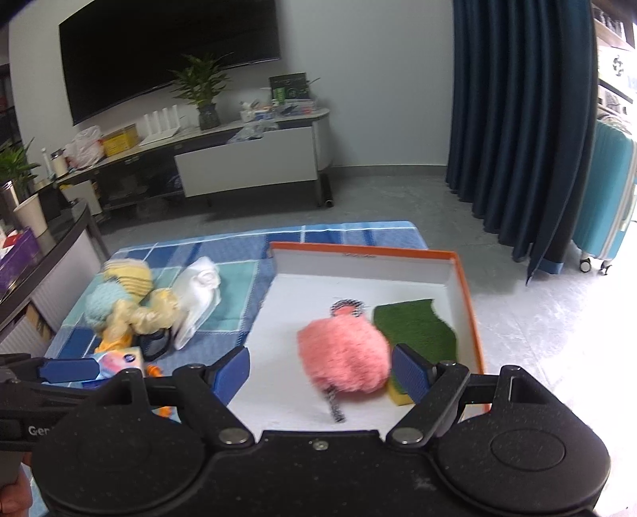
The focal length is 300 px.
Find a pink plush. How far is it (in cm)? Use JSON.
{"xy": [343, 352], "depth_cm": 22.0}
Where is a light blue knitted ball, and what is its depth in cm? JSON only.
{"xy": [107, 293], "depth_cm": 29.0}
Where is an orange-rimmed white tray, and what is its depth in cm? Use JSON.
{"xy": [315, 275], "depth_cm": 38.3}
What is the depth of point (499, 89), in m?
0.83
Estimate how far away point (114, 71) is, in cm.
104.4
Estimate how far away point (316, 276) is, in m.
0.38
